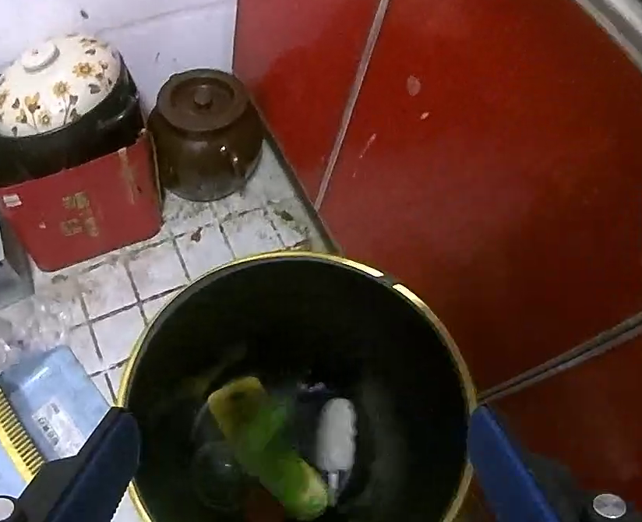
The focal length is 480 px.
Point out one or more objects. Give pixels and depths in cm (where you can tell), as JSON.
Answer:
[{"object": "bin", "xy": [440, 323]}, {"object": "red box", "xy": [86, 215], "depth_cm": 71.1}, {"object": "red cabinet", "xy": [530, 129], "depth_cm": 35.5}, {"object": "green bottle", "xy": [277, 448], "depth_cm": 44.5}, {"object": "brown jar", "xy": [202, 135], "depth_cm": 76.9}, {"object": "blue dustpan", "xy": [48, 402], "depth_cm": 66.4}]

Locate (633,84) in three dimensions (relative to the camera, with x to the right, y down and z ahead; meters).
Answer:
(0.206, -0.117, 0.250)

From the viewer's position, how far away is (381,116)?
1.779 feet

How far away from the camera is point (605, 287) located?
1.097 ft

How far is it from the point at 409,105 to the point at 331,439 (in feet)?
1.16

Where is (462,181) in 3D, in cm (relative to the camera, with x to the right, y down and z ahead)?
(14.1, -7.9, 45.9)

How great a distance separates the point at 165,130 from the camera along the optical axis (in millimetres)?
765

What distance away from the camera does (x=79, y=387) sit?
692 mm

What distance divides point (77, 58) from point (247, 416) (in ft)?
1.83

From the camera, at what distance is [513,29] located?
1.068 ft

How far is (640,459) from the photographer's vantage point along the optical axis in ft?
1.09

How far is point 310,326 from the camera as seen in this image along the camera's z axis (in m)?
0.43

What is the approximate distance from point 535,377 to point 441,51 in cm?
33.4

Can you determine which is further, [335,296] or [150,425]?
[335,296]

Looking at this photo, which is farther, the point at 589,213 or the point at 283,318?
the point at 283,318

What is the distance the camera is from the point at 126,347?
769mm

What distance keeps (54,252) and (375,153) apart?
57.0 cm

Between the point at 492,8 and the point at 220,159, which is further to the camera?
the point at 220,159
